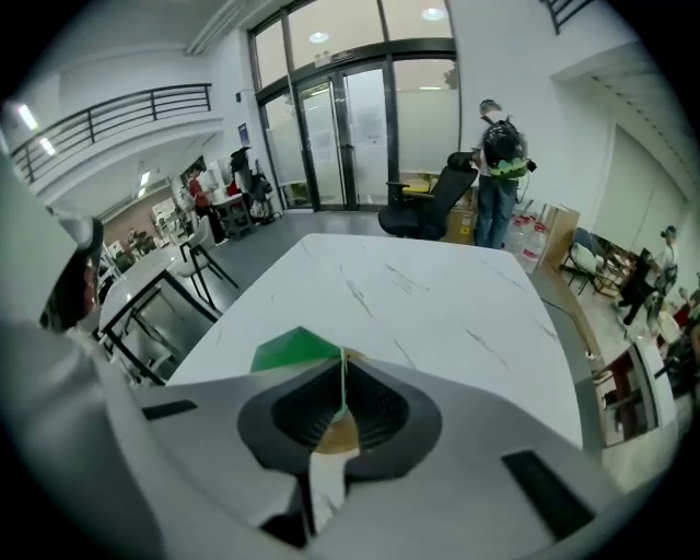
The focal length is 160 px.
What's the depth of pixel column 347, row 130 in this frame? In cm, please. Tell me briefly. Pixel column 347, row 130 sits 212.4 centimeters from the camera.
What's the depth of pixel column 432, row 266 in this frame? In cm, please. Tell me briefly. Pixel column 432, row 266 sits 38.3 centimeters from the camera.
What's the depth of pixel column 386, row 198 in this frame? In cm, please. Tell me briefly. Pixel column 386, row 198 sits 265.8 centimeters from the camera.
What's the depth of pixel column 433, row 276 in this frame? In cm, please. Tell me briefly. Pixel column 433, row 276 sits 35.6 centimeters from the camera.
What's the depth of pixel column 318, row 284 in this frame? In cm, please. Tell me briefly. Pixel column 318, row 284 sits 37.7 centimeters from the camera.
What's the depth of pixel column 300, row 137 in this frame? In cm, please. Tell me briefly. Pixel column 300, row 137 sits 237.8 centimeters from the camera.
